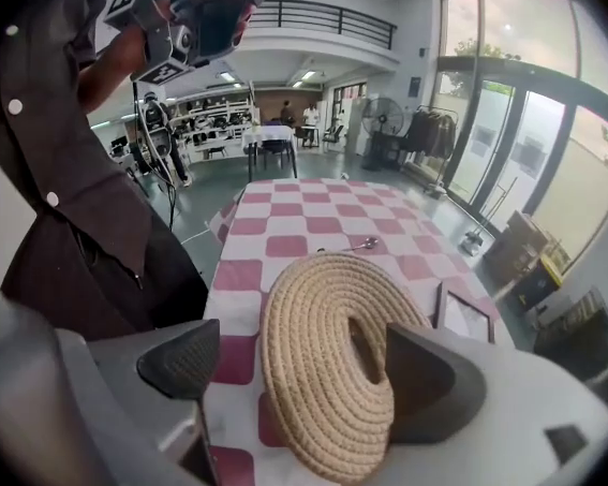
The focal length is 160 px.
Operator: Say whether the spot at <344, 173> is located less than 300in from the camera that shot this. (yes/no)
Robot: Yes
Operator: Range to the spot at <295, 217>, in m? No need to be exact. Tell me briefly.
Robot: In this image, the depth of the spot at <295, 217> is roughly 0.39m.
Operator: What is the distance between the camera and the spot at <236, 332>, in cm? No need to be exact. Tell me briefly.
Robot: Measured from the camera, the spot at <236, 332> is 20cm away.
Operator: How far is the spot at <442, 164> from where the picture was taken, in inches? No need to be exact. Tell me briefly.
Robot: Along the camera's viewing axis, the spot at <442, 164> is 95in out.
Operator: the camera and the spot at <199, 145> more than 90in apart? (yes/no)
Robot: Yes
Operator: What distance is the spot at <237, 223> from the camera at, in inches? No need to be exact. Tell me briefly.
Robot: The range from the camera to the spot at <237, 223> is 14in.
